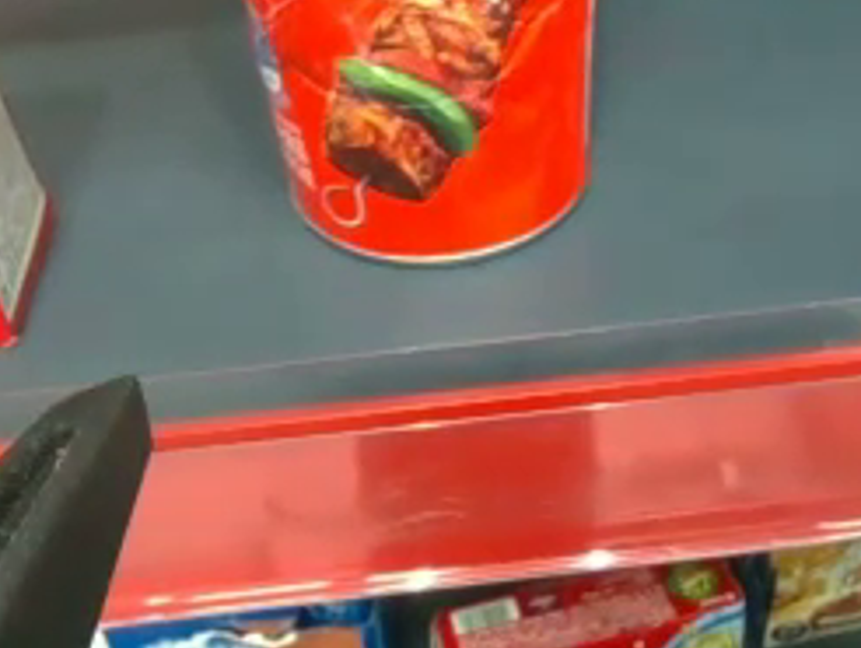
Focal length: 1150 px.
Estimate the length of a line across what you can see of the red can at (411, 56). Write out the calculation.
Actual size ≈ 6.1 cm
Endpoints: (257, 56), (589, 56)
Size in the image = 589 - 257 = 332 px
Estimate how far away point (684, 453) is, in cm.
21.7
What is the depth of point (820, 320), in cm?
21.6
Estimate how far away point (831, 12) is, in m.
0.285
